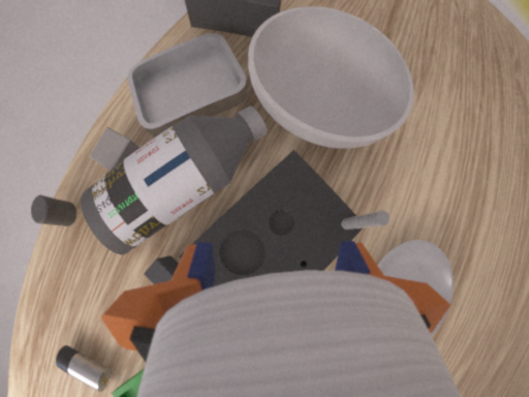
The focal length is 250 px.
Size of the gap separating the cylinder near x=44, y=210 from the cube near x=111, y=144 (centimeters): 6.0 centimetres
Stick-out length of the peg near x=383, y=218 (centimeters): 6.4 centimetres
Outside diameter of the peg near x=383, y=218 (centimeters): 1.0 centimetres
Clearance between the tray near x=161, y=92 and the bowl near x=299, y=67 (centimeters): 0.9 centimetres
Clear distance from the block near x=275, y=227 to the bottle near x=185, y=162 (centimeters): 1.6 centimetres
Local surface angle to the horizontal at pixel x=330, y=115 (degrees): 0°
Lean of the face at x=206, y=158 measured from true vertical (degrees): 61°
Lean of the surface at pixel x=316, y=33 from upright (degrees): 33°
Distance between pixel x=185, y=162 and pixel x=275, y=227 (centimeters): 8.9 centimetres
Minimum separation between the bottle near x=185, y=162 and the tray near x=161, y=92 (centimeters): 1.5 centimetres
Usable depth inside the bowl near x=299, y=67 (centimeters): 5.8 centimetres
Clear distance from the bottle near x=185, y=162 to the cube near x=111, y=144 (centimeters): 0.4 centimetres
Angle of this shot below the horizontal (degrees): 81°
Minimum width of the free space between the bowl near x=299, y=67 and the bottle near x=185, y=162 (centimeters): 0.9 centimetres
